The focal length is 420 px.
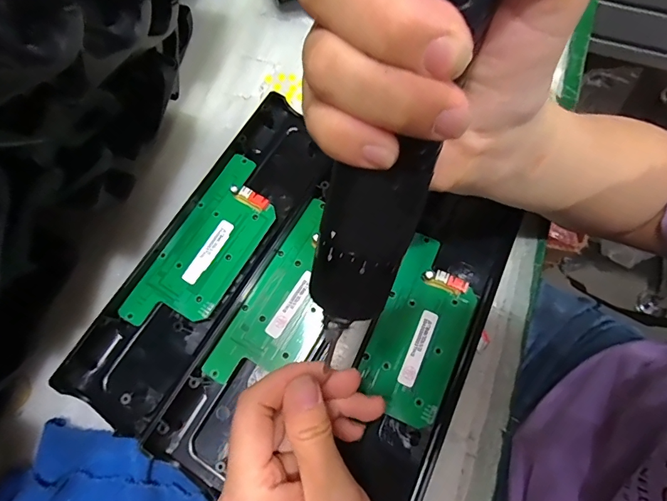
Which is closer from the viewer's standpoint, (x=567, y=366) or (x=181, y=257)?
(x=181, y=257)

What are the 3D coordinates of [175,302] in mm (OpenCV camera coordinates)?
(-105, 34, 278)

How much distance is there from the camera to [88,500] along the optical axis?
0.250 m

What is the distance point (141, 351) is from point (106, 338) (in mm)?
27

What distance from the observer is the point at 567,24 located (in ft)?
0.385

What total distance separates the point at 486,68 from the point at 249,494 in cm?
17.9

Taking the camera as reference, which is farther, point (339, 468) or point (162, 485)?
point (162, 485)

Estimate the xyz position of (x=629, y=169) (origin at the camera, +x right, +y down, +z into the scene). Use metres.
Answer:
(0.165, -0.045, 0.233)

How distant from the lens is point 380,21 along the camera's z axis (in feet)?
0.336

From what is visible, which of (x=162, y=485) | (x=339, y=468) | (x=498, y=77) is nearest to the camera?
(x=498, y=77)

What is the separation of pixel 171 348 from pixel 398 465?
0.163 meters

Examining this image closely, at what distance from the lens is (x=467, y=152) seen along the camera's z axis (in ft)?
0.504

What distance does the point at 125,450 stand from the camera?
0.851ft

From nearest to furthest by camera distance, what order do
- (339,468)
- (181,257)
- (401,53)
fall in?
1. (401,53)
2. (339,468)
3. (181,257)

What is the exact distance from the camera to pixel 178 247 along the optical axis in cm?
29.2

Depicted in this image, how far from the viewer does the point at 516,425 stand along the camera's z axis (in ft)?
1.349

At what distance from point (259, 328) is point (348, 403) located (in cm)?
8.4

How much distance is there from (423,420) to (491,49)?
8.14 inches

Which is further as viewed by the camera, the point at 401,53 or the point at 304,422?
the point at 304,422

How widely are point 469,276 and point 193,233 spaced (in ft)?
0.638

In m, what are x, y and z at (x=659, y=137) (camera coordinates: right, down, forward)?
(0.208, -0.072, 0.267)

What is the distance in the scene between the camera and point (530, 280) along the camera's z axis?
29.4 cm

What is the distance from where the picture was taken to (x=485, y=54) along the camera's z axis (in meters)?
0.129
